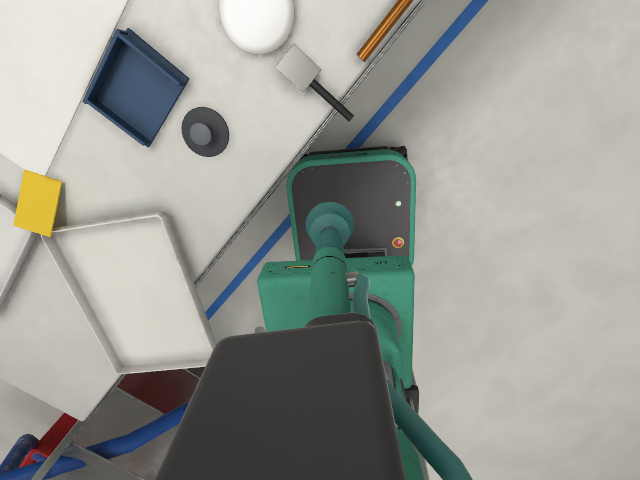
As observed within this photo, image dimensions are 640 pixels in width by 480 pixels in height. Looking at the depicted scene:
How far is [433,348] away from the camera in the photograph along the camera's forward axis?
6.243 ft

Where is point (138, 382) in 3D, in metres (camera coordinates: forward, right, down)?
(1.845, -0.989, 0.776)

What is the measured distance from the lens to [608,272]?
1.644 m

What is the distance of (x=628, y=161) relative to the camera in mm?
1431

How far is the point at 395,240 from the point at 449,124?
21.43 inches

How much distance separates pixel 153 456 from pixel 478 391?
1808 millimetres

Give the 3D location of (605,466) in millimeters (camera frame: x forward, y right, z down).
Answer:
(2205, 1859, 1475)

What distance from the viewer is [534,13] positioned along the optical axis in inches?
48.92

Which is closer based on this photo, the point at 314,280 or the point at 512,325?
the point at 314,280

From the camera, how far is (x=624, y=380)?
75.08 inches

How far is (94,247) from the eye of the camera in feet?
2.829

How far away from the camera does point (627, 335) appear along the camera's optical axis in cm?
178.4

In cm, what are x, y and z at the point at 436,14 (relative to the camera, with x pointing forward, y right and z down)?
(126.4, 43.5, -84.2)

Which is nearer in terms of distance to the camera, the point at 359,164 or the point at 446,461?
the point at 446,461

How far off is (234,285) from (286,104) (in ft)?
4.240

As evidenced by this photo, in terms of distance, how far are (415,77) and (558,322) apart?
4.771ft

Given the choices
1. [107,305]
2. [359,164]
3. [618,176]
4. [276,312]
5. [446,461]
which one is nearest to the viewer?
[446,461]

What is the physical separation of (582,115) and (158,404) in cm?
249.4

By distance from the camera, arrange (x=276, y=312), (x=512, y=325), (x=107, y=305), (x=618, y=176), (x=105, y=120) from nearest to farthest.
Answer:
1. (x=276, y=312)
2. (x=105, y=120)
3. (x=107, y=305)
4. (x=618, y=176)
5. (x=512, y=325)

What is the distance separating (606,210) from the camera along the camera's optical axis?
1521 millimetres

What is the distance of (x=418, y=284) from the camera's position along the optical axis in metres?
1.741

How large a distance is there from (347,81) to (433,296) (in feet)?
4.466

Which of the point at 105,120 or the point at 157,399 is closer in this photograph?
the point at 105,120
